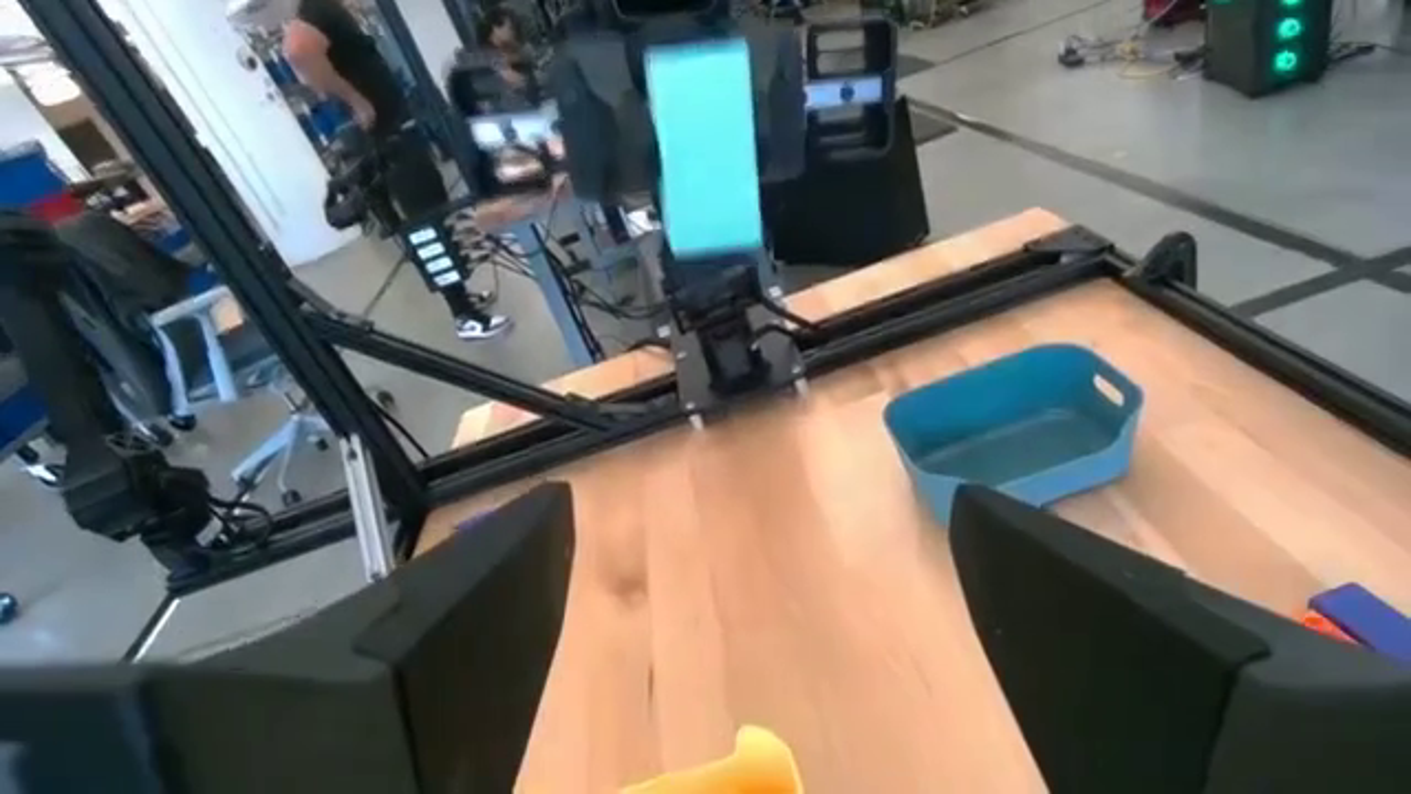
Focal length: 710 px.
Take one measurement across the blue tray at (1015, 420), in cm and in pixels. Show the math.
Physical size ≈ 16.2 cm
Edge pixels: (912, 469), (1141, 390)
Size in pixels = √((1141 - 912)² + (469 - 390)²) = 242 px
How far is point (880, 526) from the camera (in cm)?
50.8
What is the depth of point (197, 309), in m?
2.265
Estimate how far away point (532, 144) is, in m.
0.305
